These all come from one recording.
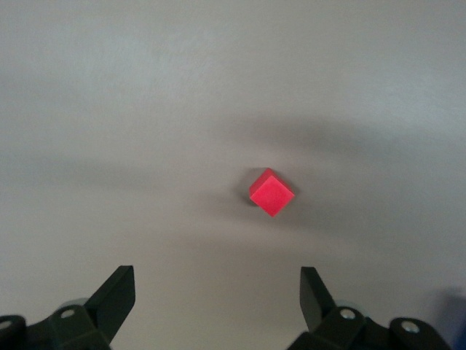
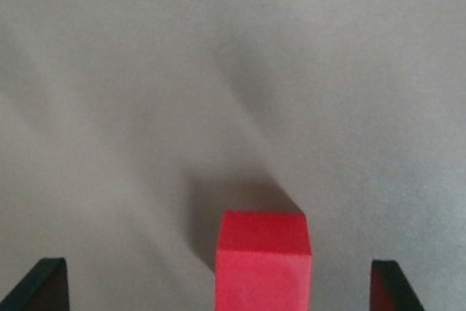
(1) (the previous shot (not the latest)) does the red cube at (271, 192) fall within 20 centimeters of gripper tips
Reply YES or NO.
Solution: YES.
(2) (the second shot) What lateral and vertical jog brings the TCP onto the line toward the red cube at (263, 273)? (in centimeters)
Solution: 1.4 right; 0.4 up
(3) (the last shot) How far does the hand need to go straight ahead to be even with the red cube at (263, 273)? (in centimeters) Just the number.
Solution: 0.6
